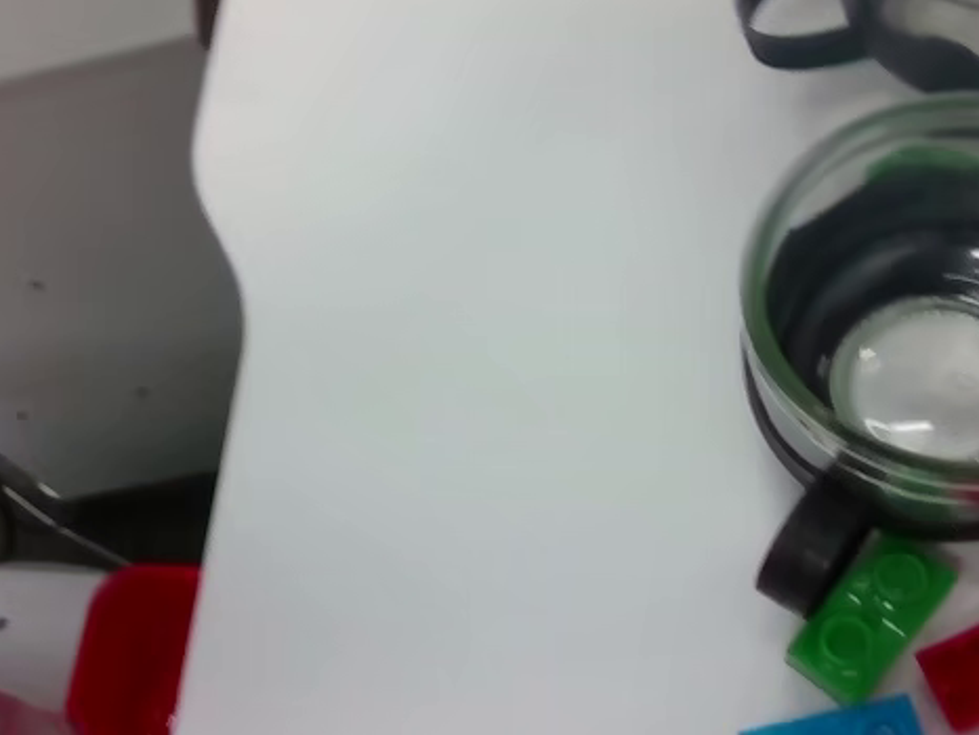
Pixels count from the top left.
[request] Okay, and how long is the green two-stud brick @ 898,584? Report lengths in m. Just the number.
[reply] 0.032
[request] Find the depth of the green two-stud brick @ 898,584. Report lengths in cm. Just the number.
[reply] 23.8
